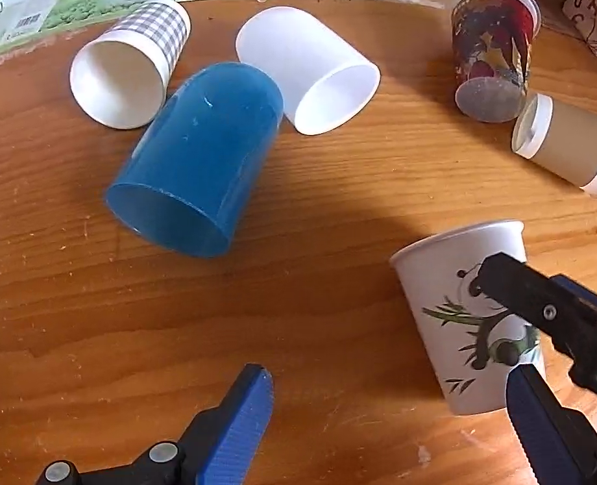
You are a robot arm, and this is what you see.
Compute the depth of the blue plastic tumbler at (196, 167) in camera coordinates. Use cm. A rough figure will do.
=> About 18 cm from the camera.
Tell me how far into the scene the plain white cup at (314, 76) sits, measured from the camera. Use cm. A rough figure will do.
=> About 22 cm.
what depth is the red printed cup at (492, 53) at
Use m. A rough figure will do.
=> It's roughly 0.25 m from the lens.
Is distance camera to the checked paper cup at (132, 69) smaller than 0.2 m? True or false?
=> false
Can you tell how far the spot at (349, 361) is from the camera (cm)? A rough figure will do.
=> It's 20 cm away.
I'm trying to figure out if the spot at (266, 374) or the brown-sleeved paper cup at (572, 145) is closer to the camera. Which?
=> Looks like the spot at (266, 374).
